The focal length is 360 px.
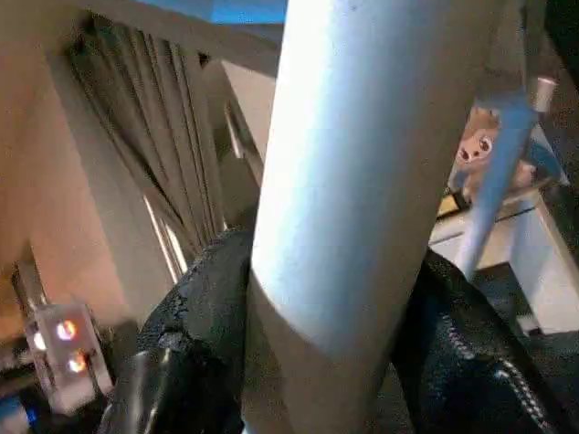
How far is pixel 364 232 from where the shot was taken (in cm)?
7.0

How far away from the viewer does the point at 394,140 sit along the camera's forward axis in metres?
0.07

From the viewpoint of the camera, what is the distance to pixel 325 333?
2.95 inches

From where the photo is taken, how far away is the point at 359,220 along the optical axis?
69 mm

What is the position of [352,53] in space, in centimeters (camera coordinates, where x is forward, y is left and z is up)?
(6.2, -1.1, 2.8)

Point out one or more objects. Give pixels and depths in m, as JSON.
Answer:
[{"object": "leg", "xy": [352, 180], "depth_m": 0.067}]

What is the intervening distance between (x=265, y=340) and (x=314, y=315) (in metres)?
0.01

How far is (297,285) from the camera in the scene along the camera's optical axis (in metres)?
0.07

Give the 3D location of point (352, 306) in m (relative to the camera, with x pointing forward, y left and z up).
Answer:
(0.074, -0.013, -0.018)

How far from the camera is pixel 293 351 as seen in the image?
0.253 ft

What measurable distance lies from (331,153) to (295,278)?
26mm

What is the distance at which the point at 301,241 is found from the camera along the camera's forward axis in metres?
0.07

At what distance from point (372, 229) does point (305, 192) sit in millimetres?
15

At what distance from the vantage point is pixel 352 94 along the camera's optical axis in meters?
0.06
